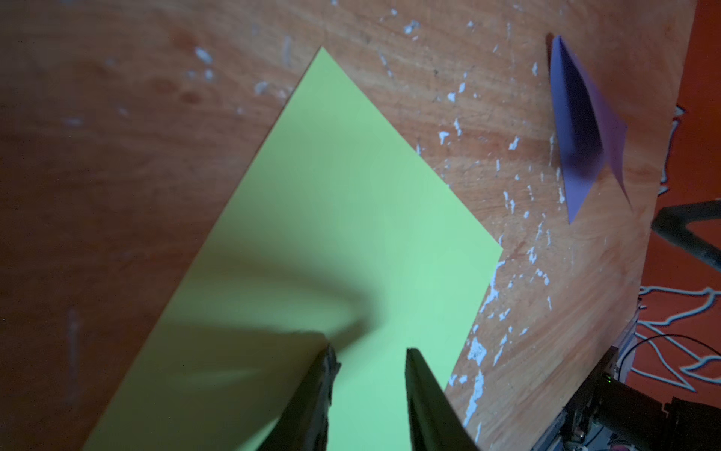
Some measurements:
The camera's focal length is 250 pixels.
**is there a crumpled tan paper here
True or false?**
false

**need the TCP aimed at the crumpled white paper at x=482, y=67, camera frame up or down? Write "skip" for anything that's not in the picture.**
skip

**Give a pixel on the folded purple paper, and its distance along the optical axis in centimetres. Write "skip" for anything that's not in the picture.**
x=577, y=128, 20 centimetres

